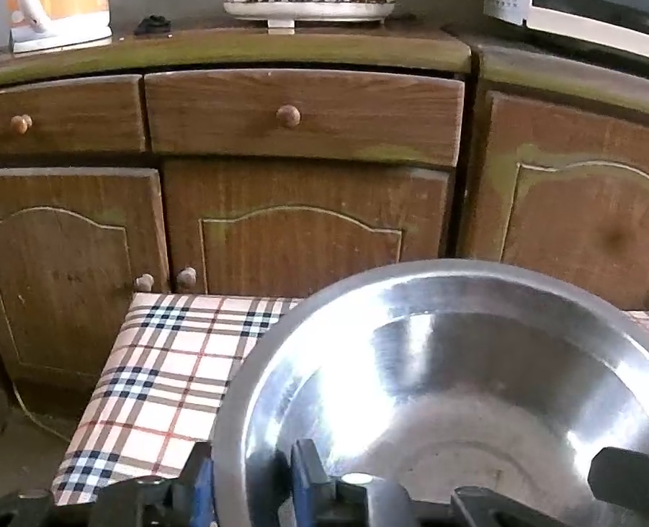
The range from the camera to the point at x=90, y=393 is 89 cm.
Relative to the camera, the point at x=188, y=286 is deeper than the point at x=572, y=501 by 59 cm.
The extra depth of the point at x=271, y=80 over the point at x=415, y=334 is 38 cm.
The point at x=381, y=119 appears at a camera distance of 60 cm.
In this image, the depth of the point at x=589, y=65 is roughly 64 cm.
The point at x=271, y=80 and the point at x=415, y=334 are 45 cm apart.
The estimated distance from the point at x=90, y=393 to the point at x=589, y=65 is 97 cm.
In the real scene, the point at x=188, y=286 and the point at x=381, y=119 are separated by 37 cm, point to point.
